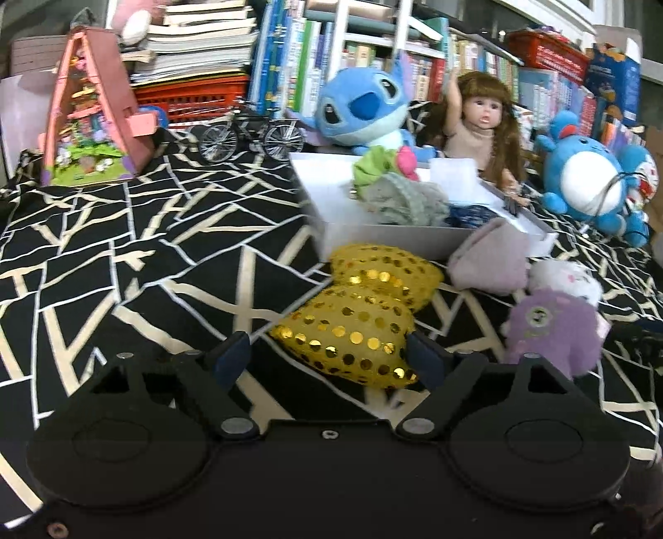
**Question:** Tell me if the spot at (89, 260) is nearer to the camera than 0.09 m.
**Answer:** no

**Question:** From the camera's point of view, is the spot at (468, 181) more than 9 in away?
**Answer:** yes

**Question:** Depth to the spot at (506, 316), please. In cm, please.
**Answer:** 22.0 cm

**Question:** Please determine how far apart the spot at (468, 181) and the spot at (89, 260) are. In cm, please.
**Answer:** 43.7 cm

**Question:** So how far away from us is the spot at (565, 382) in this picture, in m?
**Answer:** 0.064 m

